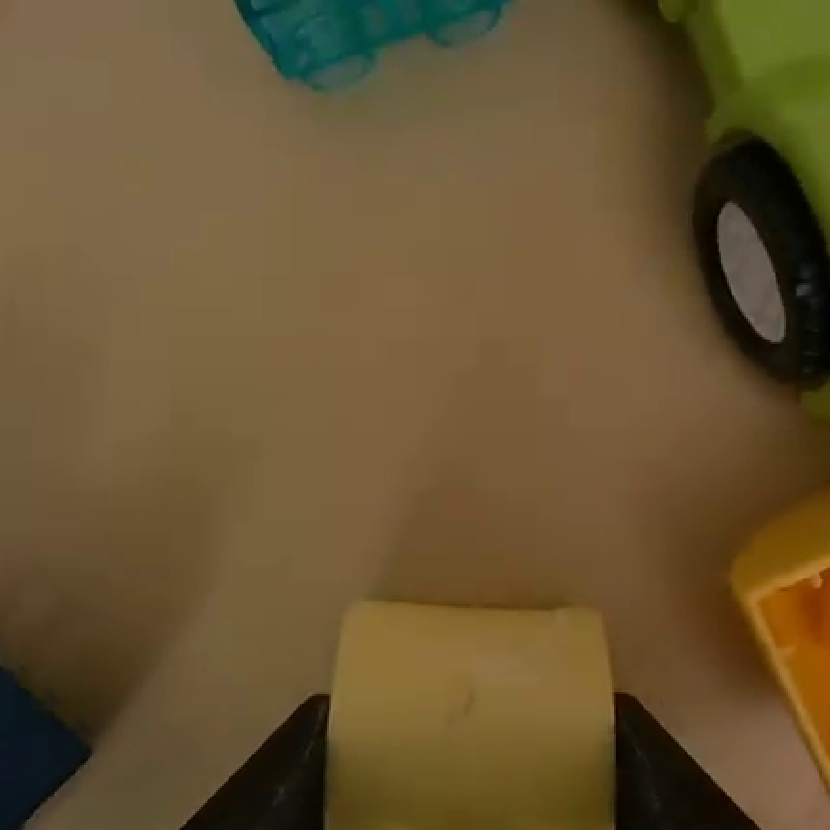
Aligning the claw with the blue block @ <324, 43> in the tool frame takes 17mm left and 79mm up.
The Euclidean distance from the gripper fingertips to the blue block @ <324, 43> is 87mm.
